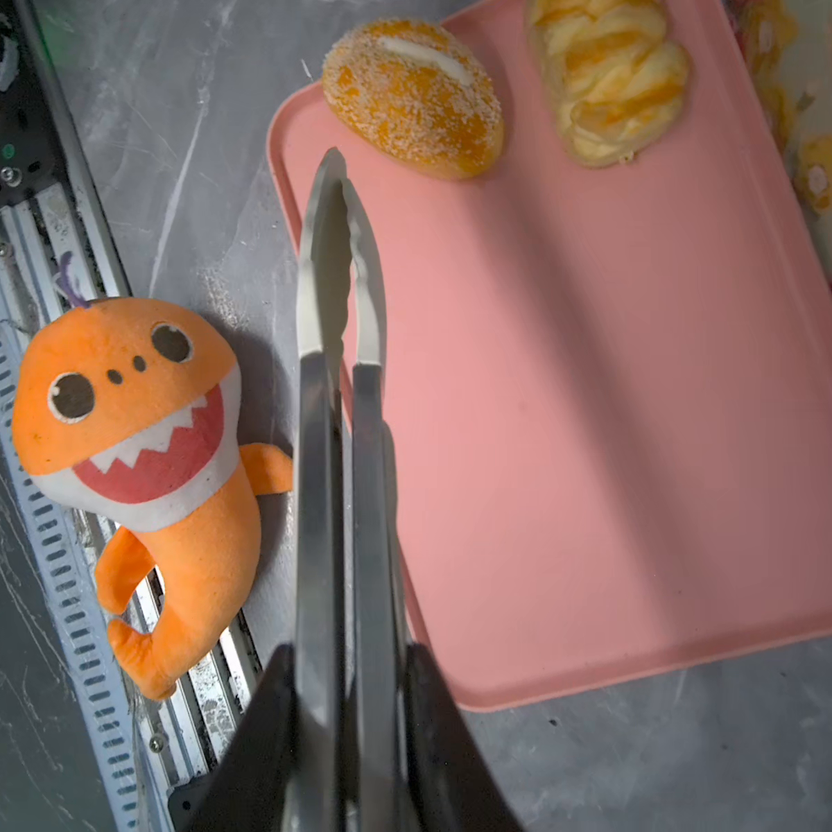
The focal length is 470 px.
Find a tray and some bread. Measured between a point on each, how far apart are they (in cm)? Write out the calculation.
Tray: at (652, 500), depth ≈ 27.3 cm
Bread: at (408, 88), depth ≈ 24.6 cm
Gap across the image ≈ 25.4 cm
Depth gap = 27.3 − 24.6 = 2.7 cm
Straight-line distance = √(gap across the image² + depth gap²) = √(25.4² + 2.7²) = 25.5 cm
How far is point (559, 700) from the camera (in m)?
0.285
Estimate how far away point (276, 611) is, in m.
0.320
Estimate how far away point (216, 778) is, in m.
0.060
